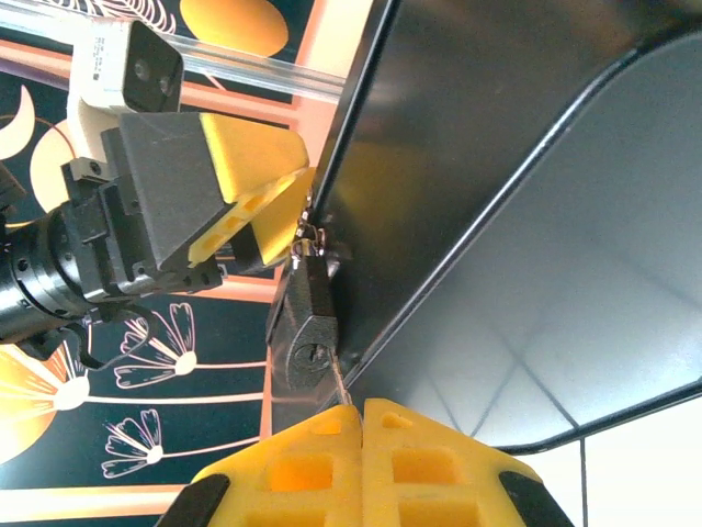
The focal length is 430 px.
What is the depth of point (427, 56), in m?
0.100
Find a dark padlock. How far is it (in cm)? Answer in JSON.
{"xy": [303, 329], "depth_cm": 15.2}
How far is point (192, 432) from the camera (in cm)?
71.1
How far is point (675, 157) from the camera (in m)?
0.067
